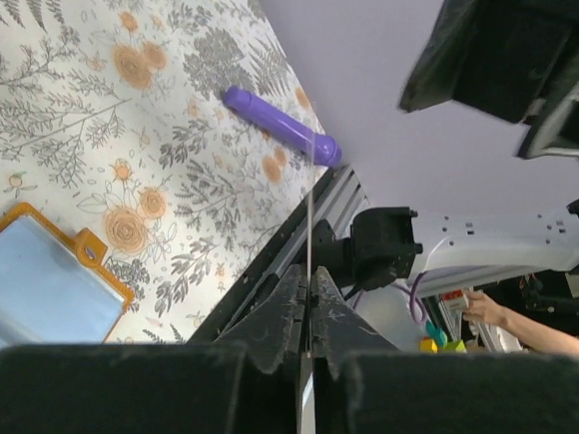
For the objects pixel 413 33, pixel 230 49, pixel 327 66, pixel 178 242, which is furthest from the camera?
pixel 327 66

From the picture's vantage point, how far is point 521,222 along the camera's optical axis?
1.568 ft

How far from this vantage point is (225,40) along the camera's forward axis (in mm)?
592

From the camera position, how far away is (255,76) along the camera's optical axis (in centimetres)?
62.9

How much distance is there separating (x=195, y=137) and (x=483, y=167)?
0.518 metres

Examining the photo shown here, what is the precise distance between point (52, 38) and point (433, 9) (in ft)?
1.782

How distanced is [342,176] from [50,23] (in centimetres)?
51.6

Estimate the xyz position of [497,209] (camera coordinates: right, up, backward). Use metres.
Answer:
(0.382, 0.015, -0.763)

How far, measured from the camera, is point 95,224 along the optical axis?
13.45 inches

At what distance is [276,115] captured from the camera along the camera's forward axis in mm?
581

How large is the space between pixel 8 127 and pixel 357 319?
0.313 m

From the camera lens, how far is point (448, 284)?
0.870m

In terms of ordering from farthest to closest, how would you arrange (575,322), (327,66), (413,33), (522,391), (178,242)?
1. (575,322)
2. (327,66)
3. (413,33)
4. (178,242)
5. (522,391)

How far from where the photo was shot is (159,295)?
37.0cm

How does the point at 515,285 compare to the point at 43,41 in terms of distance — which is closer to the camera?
the point at 43,41

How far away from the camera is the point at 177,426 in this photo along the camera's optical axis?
0.099ft

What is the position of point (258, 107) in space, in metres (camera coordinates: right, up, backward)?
(-0.040, 0.141, -0.555)

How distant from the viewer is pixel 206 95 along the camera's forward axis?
1.686 ft

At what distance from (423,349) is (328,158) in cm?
43.4

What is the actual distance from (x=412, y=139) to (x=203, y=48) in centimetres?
40.4

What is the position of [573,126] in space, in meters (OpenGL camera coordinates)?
(0.131, 0.042, -0.190)

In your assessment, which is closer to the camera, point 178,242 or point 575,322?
point 178,242

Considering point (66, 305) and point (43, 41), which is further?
point (43, 41)
